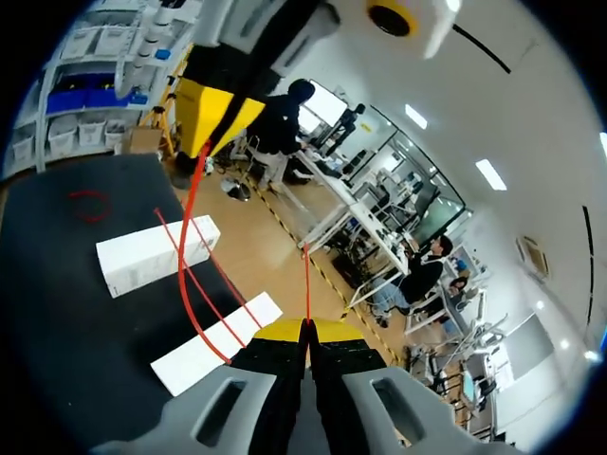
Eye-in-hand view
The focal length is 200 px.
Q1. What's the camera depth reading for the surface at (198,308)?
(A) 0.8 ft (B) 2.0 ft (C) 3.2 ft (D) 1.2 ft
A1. (D)

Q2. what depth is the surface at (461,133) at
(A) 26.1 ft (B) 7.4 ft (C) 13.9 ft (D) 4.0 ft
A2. (B)

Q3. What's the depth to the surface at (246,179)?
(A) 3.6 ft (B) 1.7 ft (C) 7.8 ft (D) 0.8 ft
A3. (C)

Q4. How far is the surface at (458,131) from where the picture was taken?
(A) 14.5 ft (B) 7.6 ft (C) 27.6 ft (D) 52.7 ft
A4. (B)

